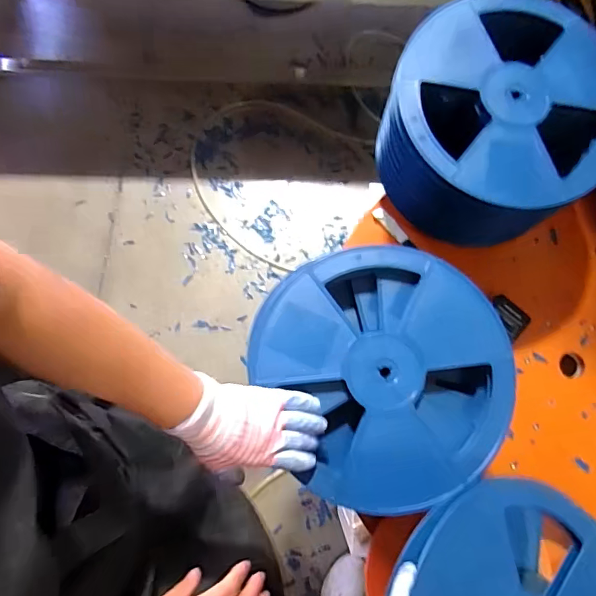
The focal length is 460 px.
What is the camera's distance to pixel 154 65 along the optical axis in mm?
1301

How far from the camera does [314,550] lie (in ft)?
3.682

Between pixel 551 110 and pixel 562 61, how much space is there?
7.1cm

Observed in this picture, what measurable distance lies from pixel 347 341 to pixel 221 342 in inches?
29.42

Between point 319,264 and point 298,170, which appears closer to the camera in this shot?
point 319,264

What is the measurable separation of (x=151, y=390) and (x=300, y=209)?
1.014 meters

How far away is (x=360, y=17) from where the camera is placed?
4.492ft

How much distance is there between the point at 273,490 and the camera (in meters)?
1.162

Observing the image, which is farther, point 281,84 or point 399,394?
point 281,84

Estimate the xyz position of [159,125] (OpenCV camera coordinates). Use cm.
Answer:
(-40.1, -50.2, 137.9)

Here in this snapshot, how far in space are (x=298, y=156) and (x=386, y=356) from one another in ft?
3.073

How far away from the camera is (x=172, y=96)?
4.447 feet

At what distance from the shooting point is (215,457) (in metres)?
0.468

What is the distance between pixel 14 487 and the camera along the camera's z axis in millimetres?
275

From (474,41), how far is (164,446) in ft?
2.361

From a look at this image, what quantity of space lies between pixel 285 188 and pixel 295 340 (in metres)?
0.865

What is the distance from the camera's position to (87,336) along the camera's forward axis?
13.39 inches

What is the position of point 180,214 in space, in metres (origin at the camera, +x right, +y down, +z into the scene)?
(-0.328, -0.235, 1.327)

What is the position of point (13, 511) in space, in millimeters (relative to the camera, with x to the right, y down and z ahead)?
(-159, 120, 267)

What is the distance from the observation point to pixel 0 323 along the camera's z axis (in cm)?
31.1

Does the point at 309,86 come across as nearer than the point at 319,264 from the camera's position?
No
